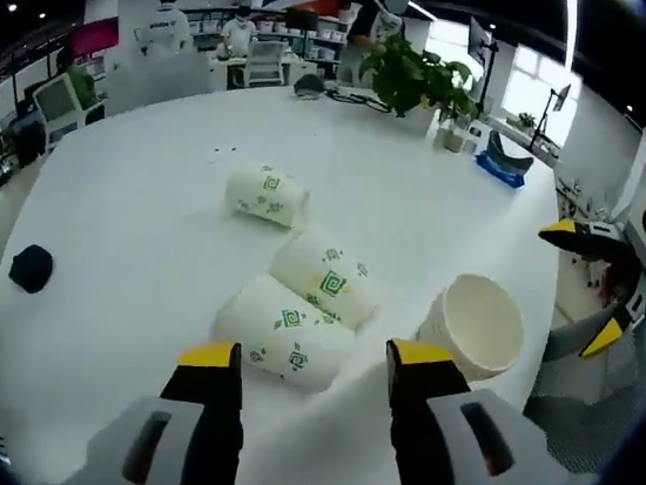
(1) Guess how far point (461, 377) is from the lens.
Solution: 7.0 cm
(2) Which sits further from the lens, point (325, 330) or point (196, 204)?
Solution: Point (196, 204)
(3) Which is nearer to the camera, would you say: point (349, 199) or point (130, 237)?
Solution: Point (130, 237)
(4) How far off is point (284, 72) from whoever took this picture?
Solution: 243.0 cm
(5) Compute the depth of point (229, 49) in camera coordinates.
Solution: 278.7 cm
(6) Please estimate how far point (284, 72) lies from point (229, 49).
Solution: 141.7 cm
